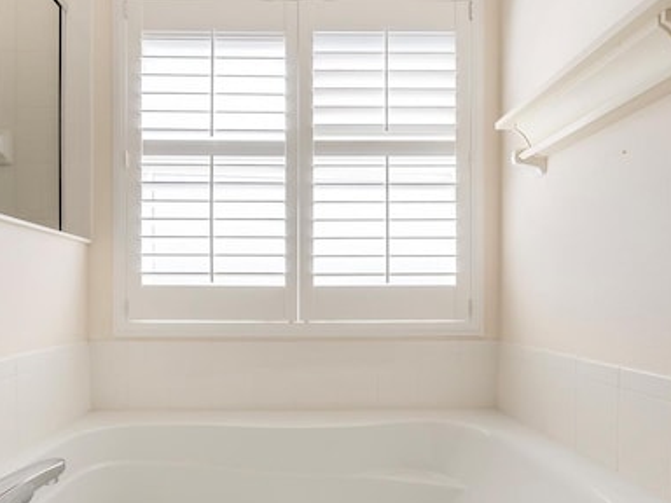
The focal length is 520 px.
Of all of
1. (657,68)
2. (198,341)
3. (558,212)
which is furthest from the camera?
(198,341)

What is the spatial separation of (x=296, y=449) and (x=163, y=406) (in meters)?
0.52

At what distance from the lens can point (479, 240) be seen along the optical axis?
1933 mm

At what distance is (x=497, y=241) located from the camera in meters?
1.95

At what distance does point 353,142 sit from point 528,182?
61cm

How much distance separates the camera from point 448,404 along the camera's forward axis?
1.85 m

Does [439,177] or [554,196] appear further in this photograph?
[439,177]

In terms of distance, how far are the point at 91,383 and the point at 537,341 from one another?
1.49 metres

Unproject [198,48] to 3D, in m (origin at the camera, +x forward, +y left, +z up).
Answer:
(1.89, 0.49, 0.72)

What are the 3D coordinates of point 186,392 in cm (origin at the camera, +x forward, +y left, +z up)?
(176, 53, -50)

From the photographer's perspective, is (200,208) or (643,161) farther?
(200,208)

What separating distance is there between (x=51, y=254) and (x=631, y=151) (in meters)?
1.53

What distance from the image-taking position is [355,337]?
184 cm

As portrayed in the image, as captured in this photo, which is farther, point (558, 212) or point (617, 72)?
point (558, 212)

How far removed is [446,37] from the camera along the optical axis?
77.9 inches

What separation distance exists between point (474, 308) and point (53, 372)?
142 centimetres

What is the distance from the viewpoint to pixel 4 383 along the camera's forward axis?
1187 mm

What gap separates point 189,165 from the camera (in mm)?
1868

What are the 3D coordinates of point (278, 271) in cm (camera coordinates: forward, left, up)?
(185, 21, -8)

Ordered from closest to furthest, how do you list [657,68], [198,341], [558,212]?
[657,68], [558,212], [198,341]

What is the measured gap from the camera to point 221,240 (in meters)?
1.84

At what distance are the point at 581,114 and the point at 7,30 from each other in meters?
1.62

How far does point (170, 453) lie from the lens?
5.08ft
